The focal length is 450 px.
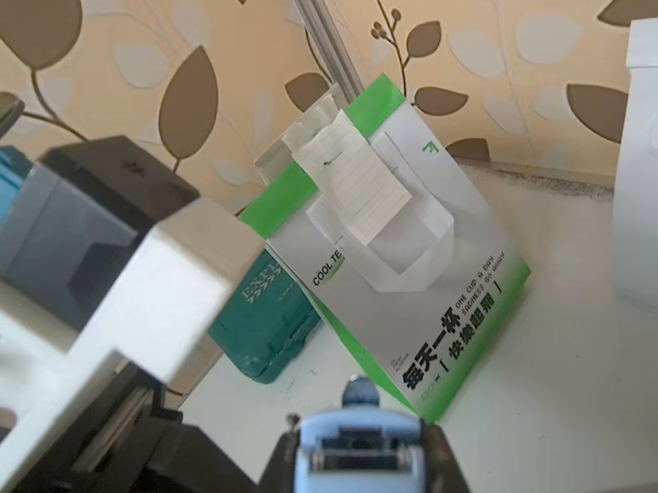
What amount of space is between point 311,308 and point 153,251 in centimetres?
53.3

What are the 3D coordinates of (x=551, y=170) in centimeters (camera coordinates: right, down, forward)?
(31.5, -10.0, 60.9)

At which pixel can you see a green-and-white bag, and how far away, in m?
(422, 297), 0.448 m

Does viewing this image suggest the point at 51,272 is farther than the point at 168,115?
No

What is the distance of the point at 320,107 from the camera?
437mm

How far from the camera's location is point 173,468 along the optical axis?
0.154 metres

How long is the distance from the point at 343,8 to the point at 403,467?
67.0 cm

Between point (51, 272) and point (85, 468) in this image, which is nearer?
point (51, 272)

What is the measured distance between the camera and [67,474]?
0.140 meters

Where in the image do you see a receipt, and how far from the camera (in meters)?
[359,186], 0.427 meters

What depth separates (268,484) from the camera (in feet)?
0.268

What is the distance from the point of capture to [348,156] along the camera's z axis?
16.70 inches

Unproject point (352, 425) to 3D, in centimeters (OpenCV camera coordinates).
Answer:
(0.5, 3.3, 9.3)

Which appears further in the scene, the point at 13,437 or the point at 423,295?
the point at 423,295

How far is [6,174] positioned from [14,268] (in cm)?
3.2

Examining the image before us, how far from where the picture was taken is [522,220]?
58.0 centimetres

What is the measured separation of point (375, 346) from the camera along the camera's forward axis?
1.403 feet

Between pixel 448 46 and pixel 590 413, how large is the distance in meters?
0.431

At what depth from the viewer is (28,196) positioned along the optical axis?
0.104 metres
